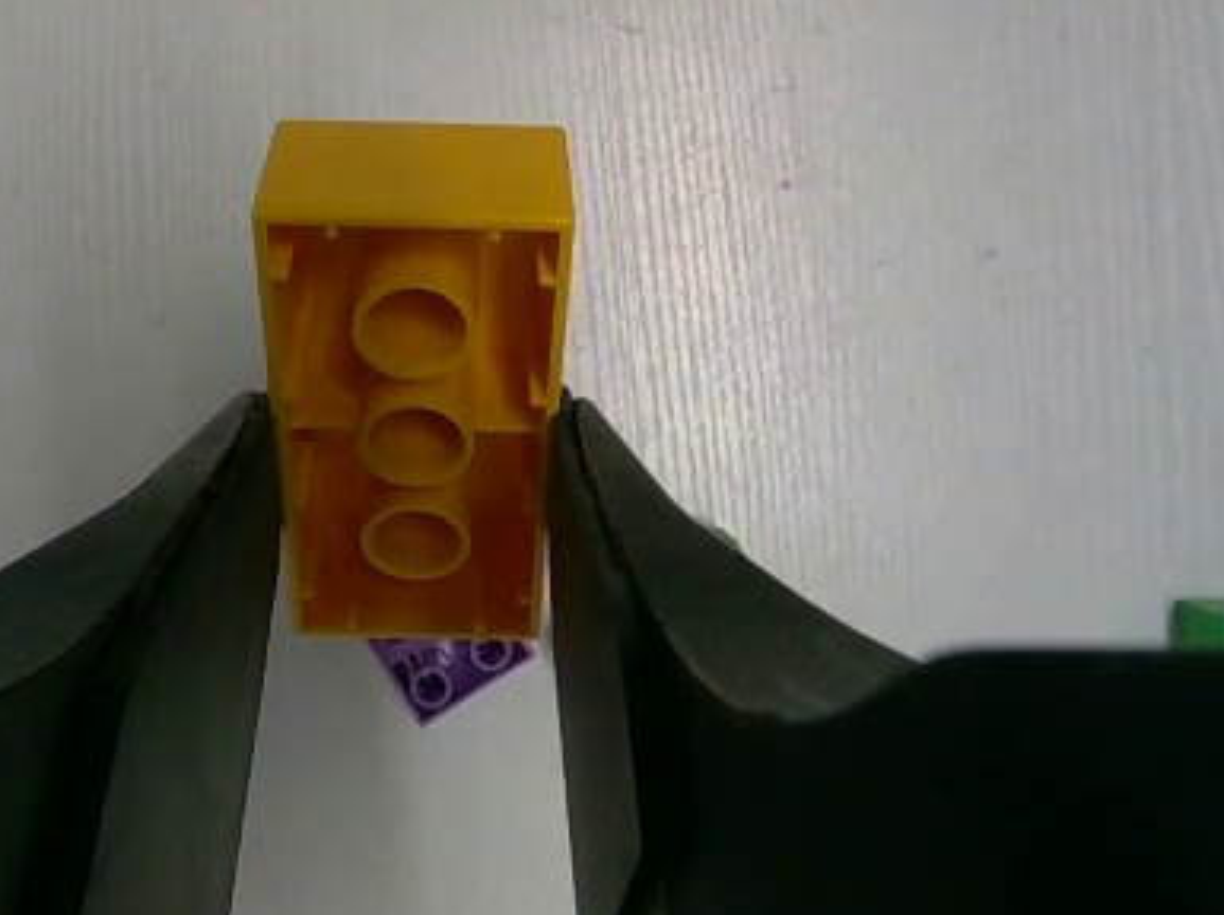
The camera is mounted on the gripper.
Operator: Is the 2 inches opening of the gripper too small for the orange-yellow lego at (x=418, y=239)? Return a boolean.
Robot: false
Operator: With the gripper camera fixed, should the orange-yellow lego at (x=418, y=239) be shifted right or left to centre it horizontally?
Robot: right
Operator: Is the purple lego at (x=440, y=675) farther from or closer to the camera than the orange-yellow lego at (x=418, y=239)? State which.
Robot: farther
Operator: The orange-yellow lego at (x=418, y=239) is the goal: which vertical direction on screen gets the purple lego at (x=440, y=675) there?
Robot: up
